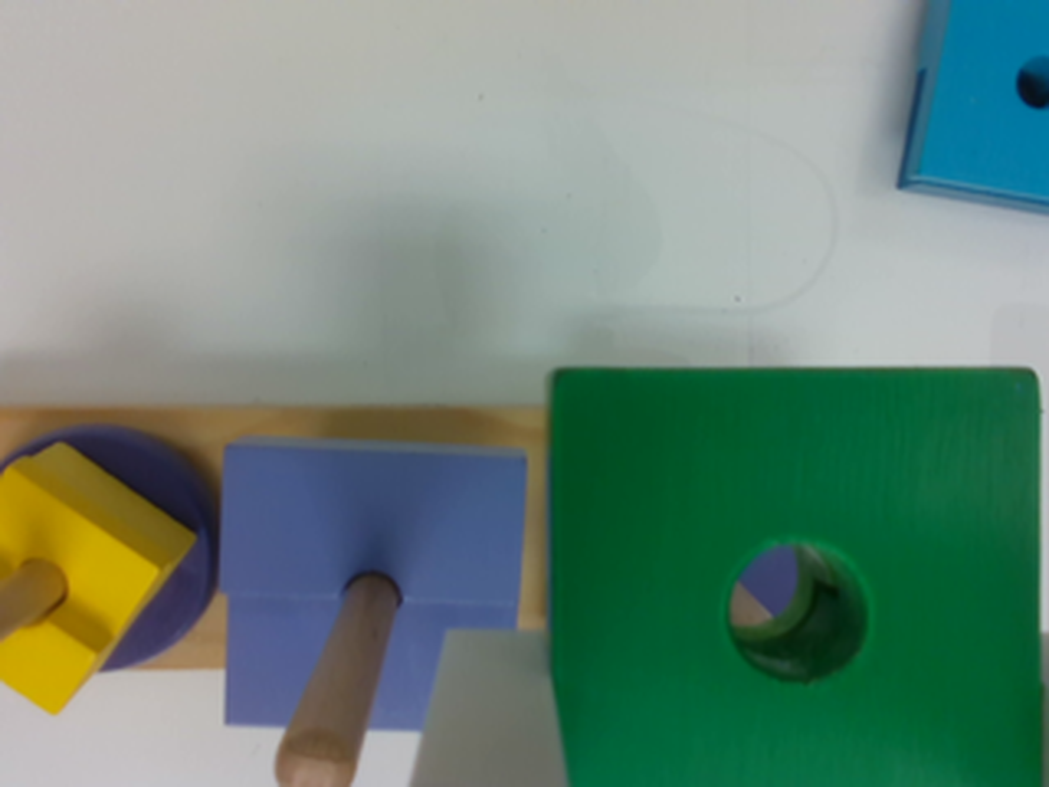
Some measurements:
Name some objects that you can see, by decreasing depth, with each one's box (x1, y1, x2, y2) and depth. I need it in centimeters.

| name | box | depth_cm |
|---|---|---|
| blue block | [898, 0, 1049, 210] | 31.9 |
| purple round disc | [0, 423, 216, 672] | 30.3 |
| yellow block | [0, 443, 197, 715] | 27.0 |
| purple rectangular block | [226, 597, 518, 731] | 26.4 |
| blue block | [220, 439, 528, 731] | 25.4 |
| purple rectangular block | [220, 439, 524, 603] | 25.4 |

